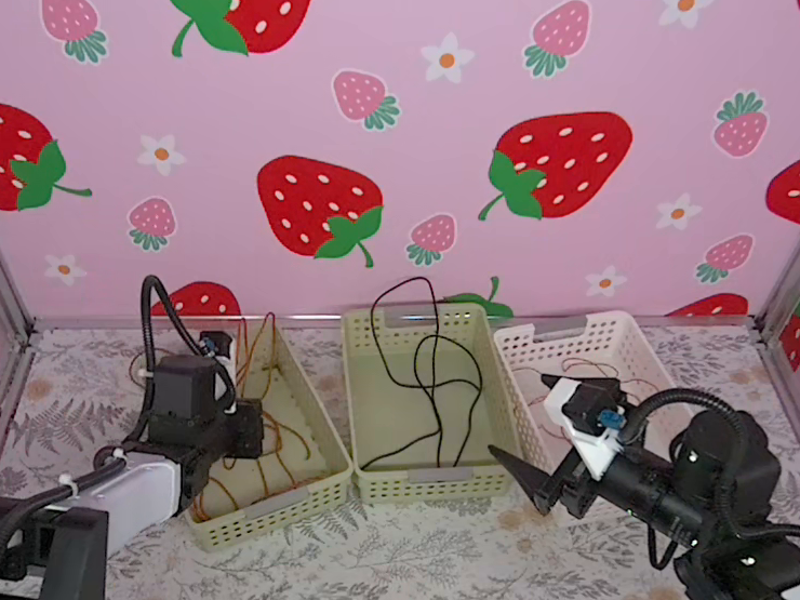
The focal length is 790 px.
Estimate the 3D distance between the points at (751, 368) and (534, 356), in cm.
33.4
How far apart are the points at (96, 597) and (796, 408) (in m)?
1.07
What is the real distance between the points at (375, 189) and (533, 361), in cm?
34.0
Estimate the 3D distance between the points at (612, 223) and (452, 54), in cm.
35.6
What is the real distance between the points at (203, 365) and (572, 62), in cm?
58.1
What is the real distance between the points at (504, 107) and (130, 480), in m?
0.68
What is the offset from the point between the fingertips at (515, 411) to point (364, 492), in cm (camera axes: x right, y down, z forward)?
-14.0, 10.7, 24.7
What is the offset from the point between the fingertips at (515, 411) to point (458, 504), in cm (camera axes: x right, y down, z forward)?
-1.7, 12.6, 27.7
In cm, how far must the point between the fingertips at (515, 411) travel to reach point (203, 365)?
31.3
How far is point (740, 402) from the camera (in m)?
1.14
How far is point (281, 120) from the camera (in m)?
1.01
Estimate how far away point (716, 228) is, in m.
1.15
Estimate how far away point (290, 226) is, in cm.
114.4
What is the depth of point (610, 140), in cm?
104.0
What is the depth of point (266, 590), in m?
0.95
